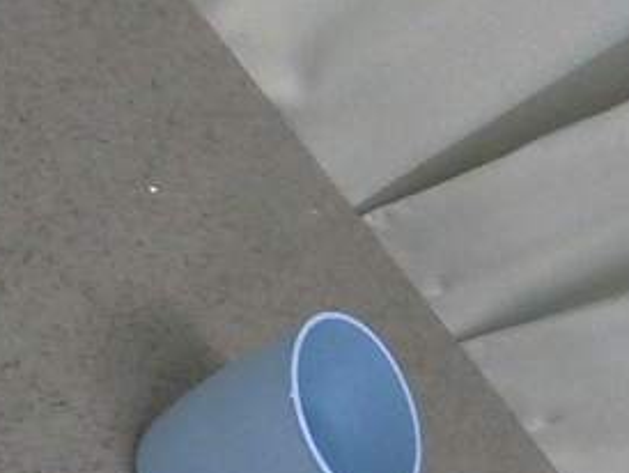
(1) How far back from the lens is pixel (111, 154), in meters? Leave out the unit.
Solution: 0.464
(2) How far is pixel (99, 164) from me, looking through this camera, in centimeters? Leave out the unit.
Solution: 45.5
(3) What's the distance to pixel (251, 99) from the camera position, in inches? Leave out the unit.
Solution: 23.5
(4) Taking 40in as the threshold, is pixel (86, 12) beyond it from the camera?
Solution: no
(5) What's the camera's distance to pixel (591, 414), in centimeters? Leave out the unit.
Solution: 69.0
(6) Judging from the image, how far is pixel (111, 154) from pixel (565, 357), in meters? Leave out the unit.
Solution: 0.366
